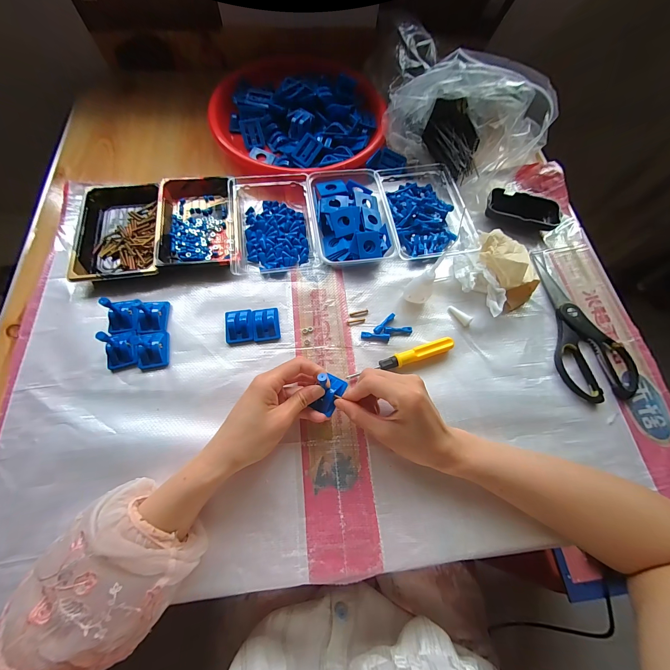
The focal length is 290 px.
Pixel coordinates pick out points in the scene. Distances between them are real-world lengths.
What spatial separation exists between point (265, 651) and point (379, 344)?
35.8cm

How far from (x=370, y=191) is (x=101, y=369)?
17.25 inches

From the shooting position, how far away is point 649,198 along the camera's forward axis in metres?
1.02

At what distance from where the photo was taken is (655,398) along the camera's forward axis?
14.54 inches

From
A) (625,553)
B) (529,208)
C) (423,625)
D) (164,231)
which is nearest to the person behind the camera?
(625,553)

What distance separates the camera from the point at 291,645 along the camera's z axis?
1.095 feet

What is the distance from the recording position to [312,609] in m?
0.35

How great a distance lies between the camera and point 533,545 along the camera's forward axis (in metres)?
0.30

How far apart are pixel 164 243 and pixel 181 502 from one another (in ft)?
1.09

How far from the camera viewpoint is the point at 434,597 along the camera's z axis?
1.198 ft

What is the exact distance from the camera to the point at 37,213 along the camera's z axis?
16.78 inches

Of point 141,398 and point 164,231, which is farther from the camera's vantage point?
point 164,231

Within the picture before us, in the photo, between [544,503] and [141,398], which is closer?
[544,503]

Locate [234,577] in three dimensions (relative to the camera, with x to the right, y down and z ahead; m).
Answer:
(-0.096, 0.233, 0.275)

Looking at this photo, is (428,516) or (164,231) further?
(164,231)

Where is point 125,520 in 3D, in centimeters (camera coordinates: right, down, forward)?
(-17.3, 15.3, 23.6)

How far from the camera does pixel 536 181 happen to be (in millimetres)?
496

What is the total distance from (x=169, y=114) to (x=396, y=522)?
0.73 metres

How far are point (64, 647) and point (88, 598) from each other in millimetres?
34

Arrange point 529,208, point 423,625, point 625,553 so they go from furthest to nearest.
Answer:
point 529,208
point 423,625
point 625,553

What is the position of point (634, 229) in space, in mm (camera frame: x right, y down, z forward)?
(1164, -410, 1115)

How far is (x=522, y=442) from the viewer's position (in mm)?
343

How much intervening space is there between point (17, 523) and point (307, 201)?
1.637 feet
